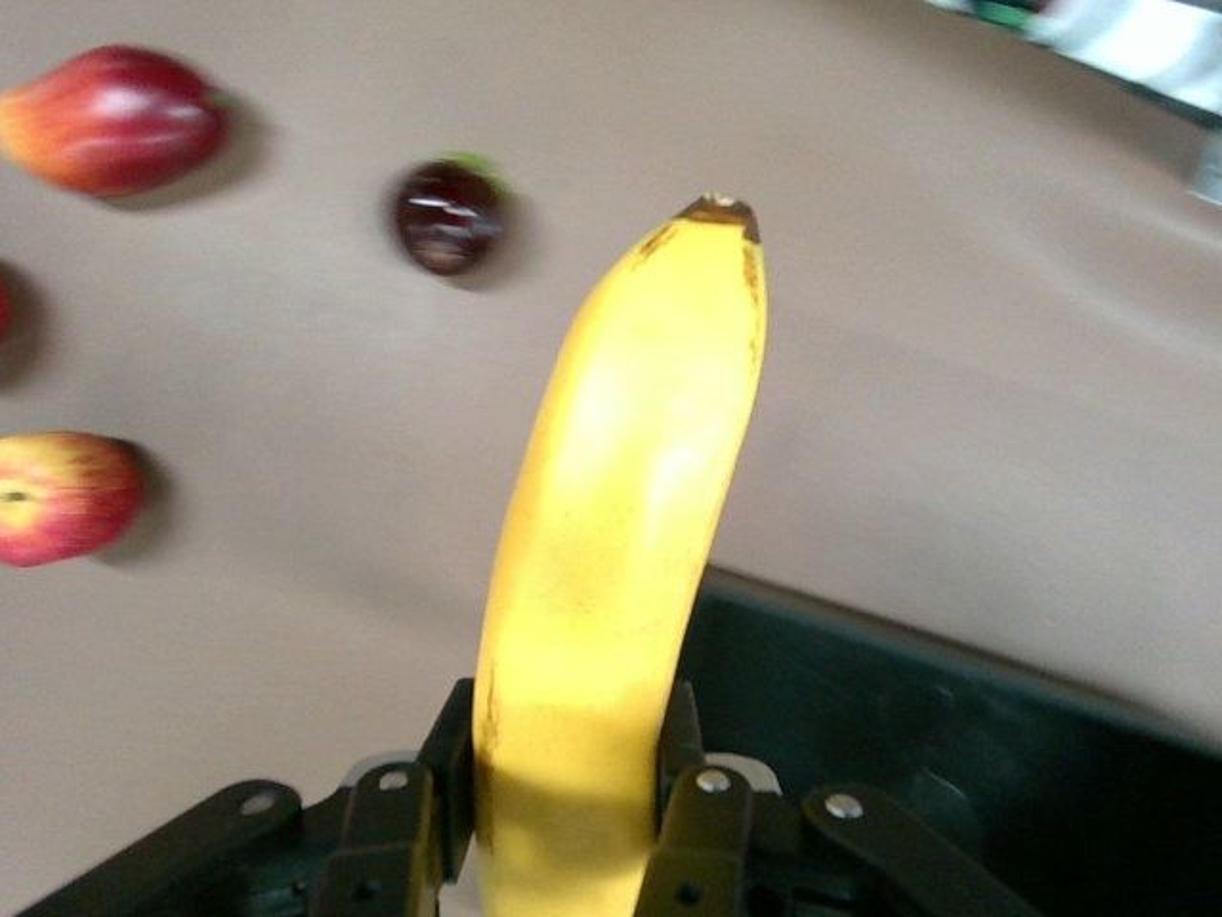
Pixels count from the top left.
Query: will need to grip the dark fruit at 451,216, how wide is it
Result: 5.9cm.
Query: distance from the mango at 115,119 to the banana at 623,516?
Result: 40.2cm.
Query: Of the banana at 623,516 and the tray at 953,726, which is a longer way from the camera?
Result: The tray.
